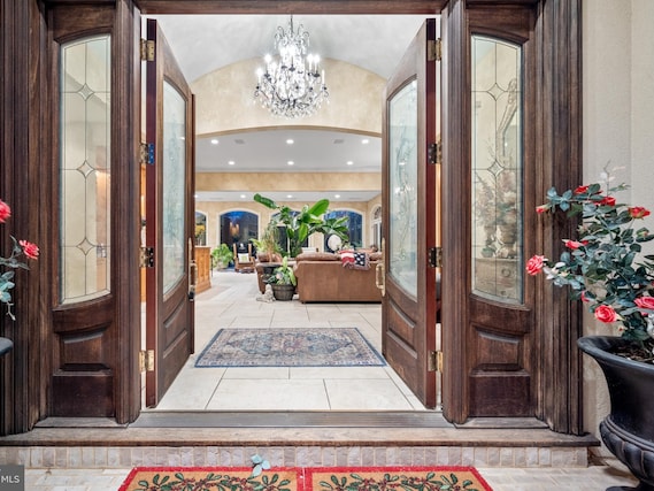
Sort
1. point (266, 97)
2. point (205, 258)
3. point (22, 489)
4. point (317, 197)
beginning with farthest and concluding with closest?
point (317, 197) > point (205, 258) > point (266, 97) > point (22, 489)

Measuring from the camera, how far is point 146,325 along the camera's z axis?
6.52 feet

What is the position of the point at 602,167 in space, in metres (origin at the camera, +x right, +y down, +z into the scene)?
(1.29, -0.37, 1.75)

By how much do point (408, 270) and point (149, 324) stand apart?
1.59 meters

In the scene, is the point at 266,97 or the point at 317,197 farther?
the point at 317,197

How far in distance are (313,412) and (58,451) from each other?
121 cm

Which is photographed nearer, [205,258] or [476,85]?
[476,85]

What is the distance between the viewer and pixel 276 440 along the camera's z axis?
169 centimetres

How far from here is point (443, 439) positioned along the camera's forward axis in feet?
5.66

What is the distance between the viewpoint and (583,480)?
1669mm

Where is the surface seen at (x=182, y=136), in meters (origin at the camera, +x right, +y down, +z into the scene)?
(-1.05, -0.79, 2.60)

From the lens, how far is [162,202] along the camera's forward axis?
2.07 meters

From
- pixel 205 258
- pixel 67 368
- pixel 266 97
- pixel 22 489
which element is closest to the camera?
pixel 22 489

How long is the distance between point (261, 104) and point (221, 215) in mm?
9921

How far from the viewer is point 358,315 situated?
191 inches

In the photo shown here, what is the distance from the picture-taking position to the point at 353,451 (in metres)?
1.70

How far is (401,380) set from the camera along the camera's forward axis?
8.13 feet

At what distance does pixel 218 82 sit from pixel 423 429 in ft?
17.4

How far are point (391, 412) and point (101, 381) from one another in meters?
1.50

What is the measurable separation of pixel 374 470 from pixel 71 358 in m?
1.58

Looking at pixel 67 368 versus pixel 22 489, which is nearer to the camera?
pixel 22 489

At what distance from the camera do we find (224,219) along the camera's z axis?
48.7 ft

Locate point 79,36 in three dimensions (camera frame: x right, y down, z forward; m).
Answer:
(-1.25, -1.05, 1.78)
